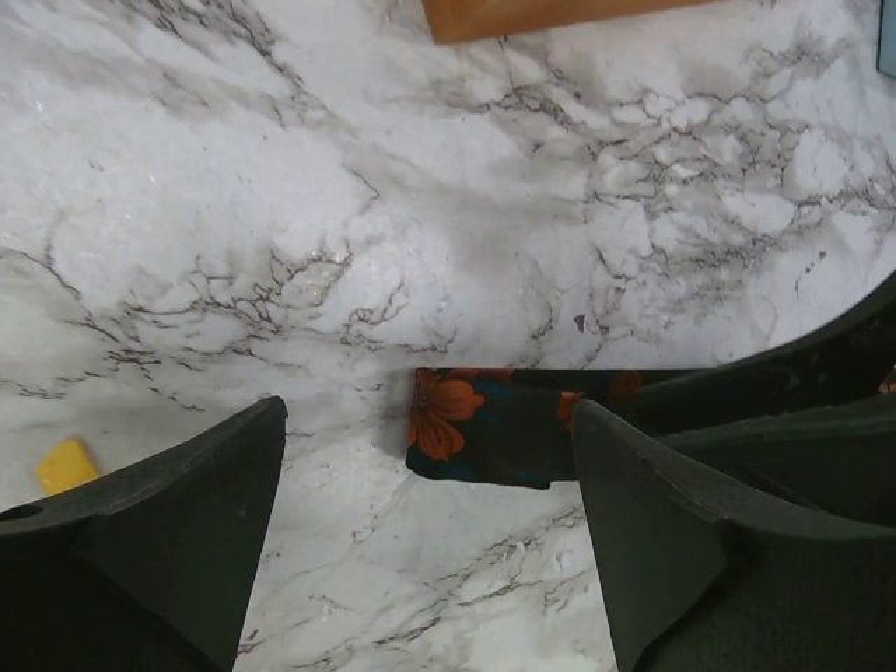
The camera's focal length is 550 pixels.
From the viewpoint of this photo, the yellow marker is seventeen centimetres away.
Horizontally, the yellow marker is offset from the gripper to the left.
